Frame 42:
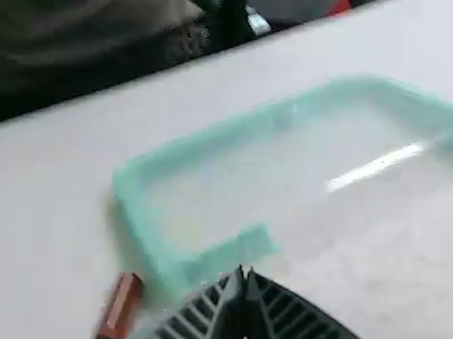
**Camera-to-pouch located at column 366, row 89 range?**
33.6 centimetres

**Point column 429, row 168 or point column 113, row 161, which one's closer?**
point column 429, row 168

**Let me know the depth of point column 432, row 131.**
29.8 centimetres

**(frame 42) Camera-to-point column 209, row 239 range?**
26.6 centimetres

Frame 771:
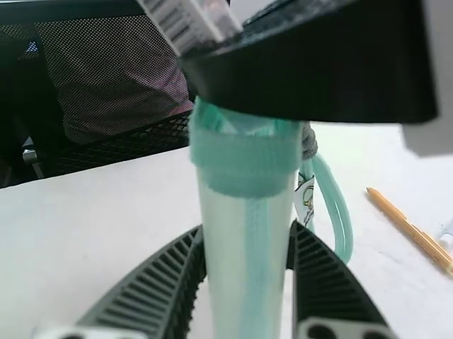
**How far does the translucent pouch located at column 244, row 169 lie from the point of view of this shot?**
8.9 centimetres

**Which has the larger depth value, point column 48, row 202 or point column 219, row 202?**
point column 48, row 202

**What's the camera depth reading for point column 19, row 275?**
27.3 centimetres

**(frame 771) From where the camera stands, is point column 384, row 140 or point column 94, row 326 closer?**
point column 94, row 326

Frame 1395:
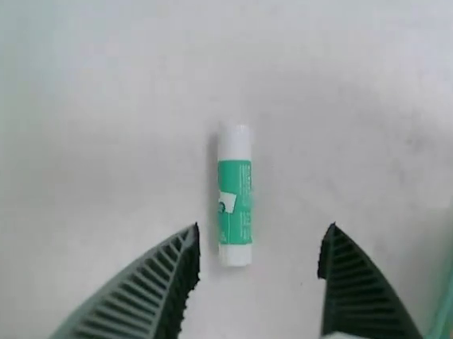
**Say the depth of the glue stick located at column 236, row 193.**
21.3 centimetres

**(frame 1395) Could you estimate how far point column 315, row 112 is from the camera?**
22.2 centimetres

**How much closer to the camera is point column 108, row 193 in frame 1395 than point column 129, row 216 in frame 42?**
5.6 centimetres

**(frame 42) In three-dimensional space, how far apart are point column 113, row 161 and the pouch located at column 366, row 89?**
16.8 centimetres

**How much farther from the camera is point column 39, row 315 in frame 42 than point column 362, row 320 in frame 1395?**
15.1 centimetres

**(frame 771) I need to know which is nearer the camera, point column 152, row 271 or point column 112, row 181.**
point column 152, row 271

